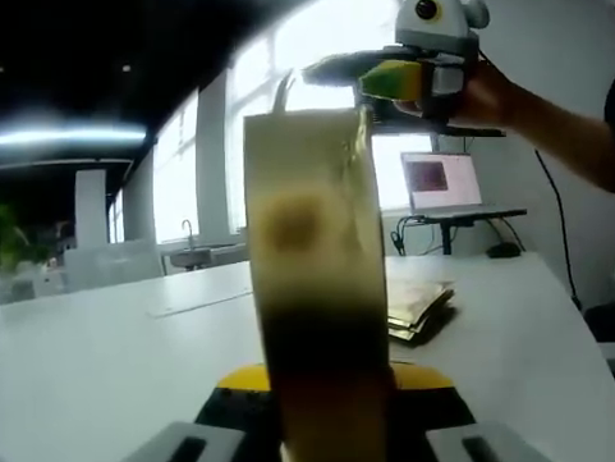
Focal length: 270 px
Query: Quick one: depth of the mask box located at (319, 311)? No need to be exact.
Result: About 7 centimeters
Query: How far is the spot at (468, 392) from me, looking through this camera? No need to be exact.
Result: About 14 centimeters
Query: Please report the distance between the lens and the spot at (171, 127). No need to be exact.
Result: About 354 centimeters
